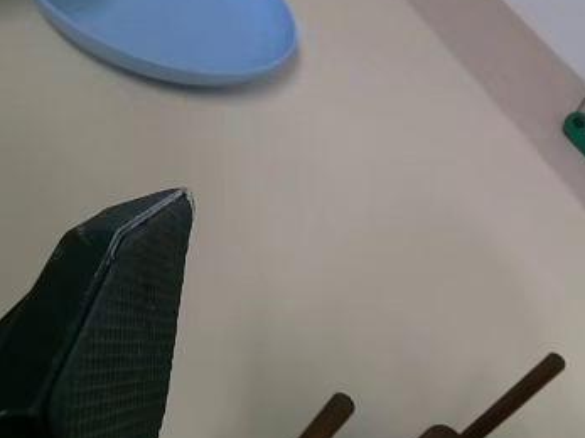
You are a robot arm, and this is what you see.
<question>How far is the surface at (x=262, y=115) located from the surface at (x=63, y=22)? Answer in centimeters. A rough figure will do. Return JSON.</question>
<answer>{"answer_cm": 13}</answer>
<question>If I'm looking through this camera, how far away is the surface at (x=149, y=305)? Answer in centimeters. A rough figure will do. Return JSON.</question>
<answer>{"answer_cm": 8}</answer>
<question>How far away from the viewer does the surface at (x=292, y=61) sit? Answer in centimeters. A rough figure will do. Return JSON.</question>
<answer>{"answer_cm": 49}</answer>
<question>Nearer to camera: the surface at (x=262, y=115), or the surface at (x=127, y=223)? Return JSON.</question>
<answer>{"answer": "surface at (x=127, y=223)"}</answer>
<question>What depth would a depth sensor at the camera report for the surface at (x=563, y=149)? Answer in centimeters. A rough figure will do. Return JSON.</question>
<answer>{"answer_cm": 57}</answer>
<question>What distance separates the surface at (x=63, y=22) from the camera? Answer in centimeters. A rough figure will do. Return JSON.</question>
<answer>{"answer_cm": 38}</answer>
